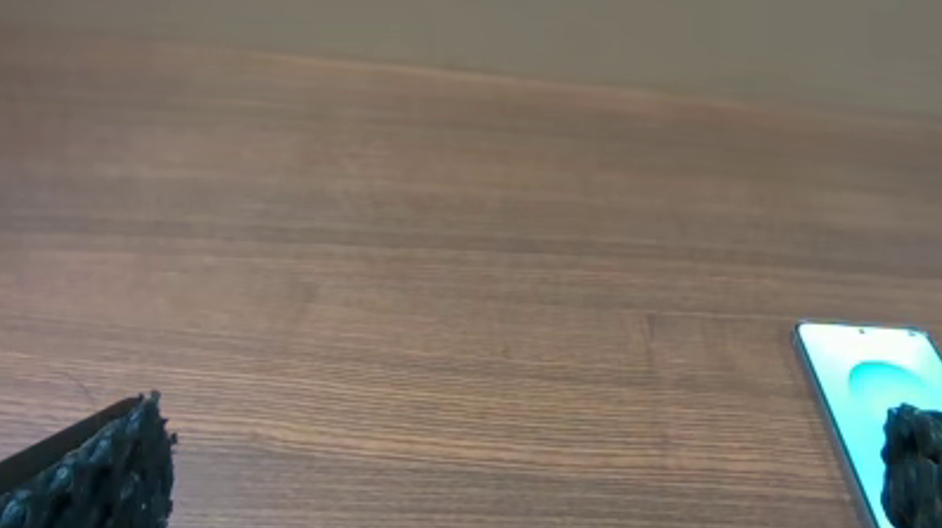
the phone distance to camera: 36.2 cm.
the phone lateral side: Right.
